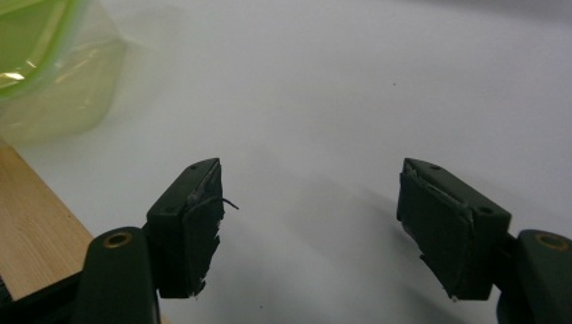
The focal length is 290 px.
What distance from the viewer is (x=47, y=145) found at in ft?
0.643

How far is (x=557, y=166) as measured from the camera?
0.374 ft

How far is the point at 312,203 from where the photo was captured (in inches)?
5.22

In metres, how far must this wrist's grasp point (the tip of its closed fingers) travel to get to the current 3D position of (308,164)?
0.030

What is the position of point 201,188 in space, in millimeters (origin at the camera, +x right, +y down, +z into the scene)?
(-23, 7, 81)

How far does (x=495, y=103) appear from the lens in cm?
13.1

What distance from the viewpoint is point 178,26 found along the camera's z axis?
0.216 m

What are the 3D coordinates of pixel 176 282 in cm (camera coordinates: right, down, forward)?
(-2.6, 2.9, 7.0)

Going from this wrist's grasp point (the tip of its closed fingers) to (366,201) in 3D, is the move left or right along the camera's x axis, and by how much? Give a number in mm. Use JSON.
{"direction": "right", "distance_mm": 26}

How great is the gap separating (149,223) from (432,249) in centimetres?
7.3

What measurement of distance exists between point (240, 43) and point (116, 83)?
0.094m

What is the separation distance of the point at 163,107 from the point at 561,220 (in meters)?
0.201

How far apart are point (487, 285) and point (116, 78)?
9.29 inches

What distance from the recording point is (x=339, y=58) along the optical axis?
16.4 cm

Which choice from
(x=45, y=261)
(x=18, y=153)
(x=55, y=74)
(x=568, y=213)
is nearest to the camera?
(x=568, y=213)

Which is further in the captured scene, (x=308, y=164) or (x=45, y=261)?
(x=45, y=261)

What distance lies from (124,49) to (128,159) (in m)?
0.102

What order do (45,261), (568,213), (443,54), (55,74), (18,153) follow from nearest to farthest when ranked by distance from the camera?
1. (568,213)
2. (443,54)
3. (45,261)
4. (18,153)
5. (55,74)

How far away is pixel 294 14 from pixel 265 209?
130 millimetres

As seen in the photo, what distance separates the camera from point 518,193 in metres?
0.113

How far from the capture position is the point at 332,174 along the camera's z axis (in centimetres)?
13.6

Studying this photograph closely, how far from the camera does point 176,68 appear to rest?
19.6 cm

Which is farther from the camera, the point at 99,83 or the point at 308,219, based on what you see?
the point at 99,83

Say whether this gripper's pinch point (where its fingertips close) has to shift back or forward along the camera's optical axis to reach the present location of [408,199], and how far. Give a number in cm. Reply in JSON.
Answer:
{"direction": "back", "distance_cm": 2.1}

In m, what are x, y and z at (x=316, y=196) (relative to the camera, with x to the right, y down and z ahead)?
(0.014, 0.016, 0.134)

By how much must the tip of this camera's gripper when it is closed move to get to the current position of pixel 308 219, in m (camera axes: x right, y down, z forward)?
(0.001, 0.019, 0.018)

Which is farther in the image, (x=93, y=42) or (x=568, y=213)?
(x=93, y=42)
